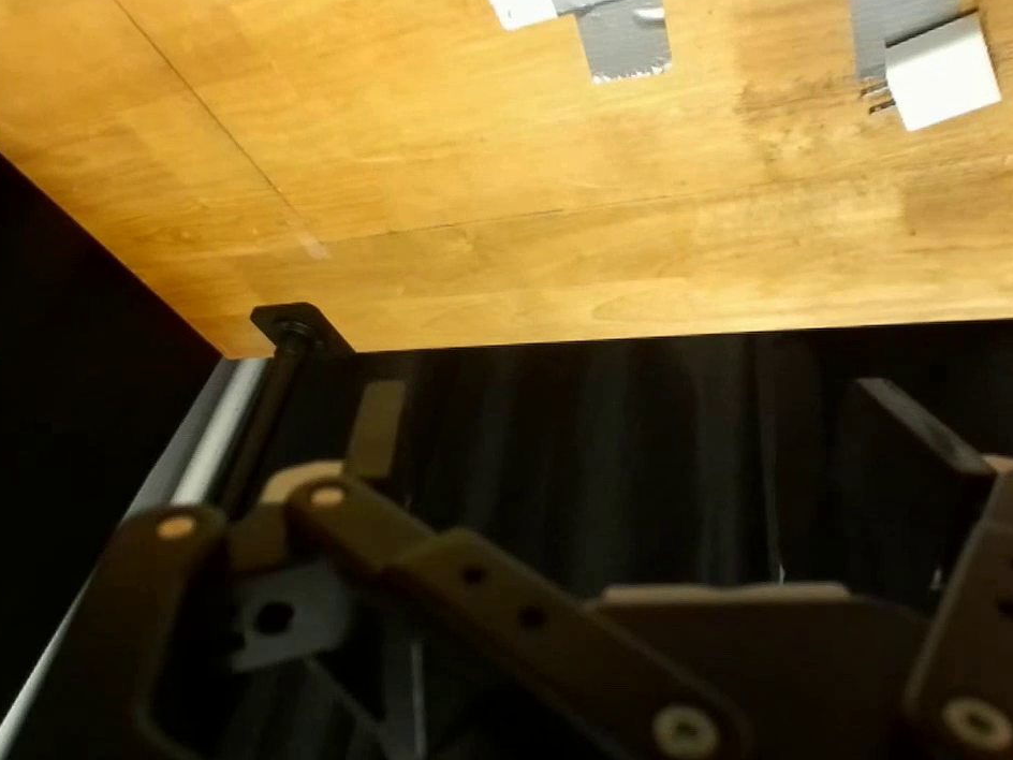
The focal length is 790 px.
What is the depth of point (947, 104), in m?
0.404
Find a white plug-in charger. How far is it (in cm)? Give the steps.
Pixel: (941, 76)
Opposite edges: (925, 32), (954, 116)
Size in the image = √((954 - 925)² + (116 - 32)²) = 89 px
Physical size ≈ 4.5 cm
Depth = focal length × physical size / size in the image = 790 × 4.5 / 89 = 39.9 cm
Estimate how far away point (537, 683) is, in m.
0.075
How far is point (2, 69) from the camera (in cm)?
54.8
